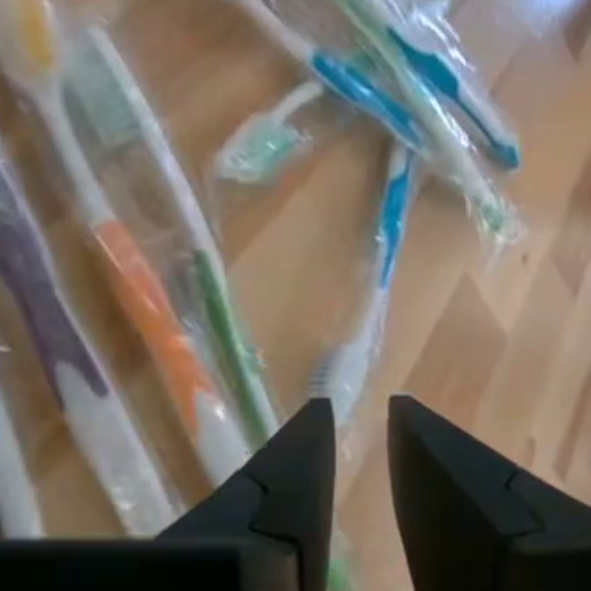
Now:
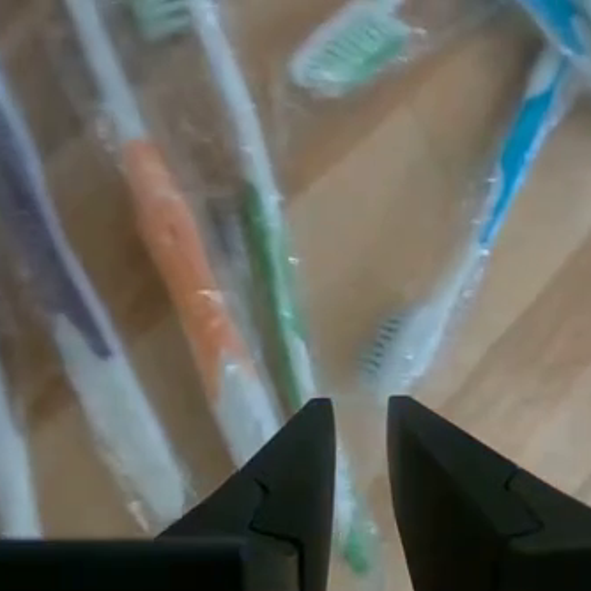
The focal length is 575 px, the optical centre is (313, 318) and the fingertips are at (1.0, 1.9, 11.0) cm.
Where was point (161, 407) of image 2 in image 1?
[152, 445]
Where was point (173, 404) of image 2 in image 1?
[161, 441]
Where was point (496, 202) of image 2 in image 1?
[386, 254]
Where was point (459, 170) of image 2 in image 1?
[351, 234]
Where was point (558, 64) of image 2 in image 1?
[406, 154]
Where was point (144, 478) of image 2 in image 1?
[142, 509]
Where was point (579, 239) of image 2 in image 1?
[452, 285]
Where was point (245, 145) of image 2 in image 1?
[191, 222]
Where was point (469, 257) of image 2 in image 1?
[375, 298]
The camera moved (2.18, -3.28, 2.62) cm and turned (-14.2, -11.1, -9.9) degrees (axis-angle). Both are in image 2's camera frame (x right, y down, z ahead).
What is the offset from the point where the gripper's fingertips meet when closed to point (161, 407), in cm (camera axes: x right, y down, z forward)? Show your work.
Same point in image 1: (152, 445)
Lens distortion: small
Without the rotation = (152, 445) rotated by (14.2, 11.1, 9.9) degrees = (263, 280)
Shift in y = 280 - 407 = -127 px
Pixels from centre = 280 - 318 = -38 px
Depth = (focal length * move down - pixels from centre * move ahead) / shift = (575 * (-3.28) - (-38) * 2.62) / (-127) = (-1886 - (-99.56)) / (-127) = -1786.44 / (-127) = 14.1 cm
Right of the camera = (x - centre x) * depth / focal length = (161 - 313) * 14.1 / 575 = -3.7 cm
Down from the camera = (y - centre y) * depth / focal length = (407 - 318) * 14.1 / 575 = 2.2 cm
Offset = (right, down, depth) - fingertips = (-3.7, 2.2, 14.1) - (1.0, 1.9, 11.0) = (-4.7, 0.3, 3.1) cm
If I closed now, would that point be between the fingertips? no
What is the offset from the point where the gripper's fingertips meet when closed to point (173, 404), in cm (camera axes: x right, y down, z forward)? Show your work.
Same point in image 1: (161, 441)
Lens distortion: small
Without the rotation = (161, 441) rotated by (14.2, 11.1, 9.9) degrees = (272, 278)
Shift in y = 278 - 404 = -126 px
Pixels from centre = 278 - 318 = -40 px
Depth = (focal length * move down - pixels from centre * move ahead) / shift = (575 * (-3.28) - (-40) * 2.62) / (-126) = (-1886 - (-104.8)) / (-126) = -1781.2 / (-126) = 14.1 cm
Right of the camera = (x - centre x) * depth / focal length = (173 - 313) * 14.1 / 575 = -3.4 cm
Down from the camera = (y - centre y) * depth / focal length = (404 - 318) * 14.1 / 575 = 2.1 cm
Offset = (right, down, depth) - fingertips = (-3.4, 2.1, 14.1) - (1.0, 1.9, 11.0) = (-4.4, 0.2, 3.1) cm
If I closed now, would that point be between the fingertips? no
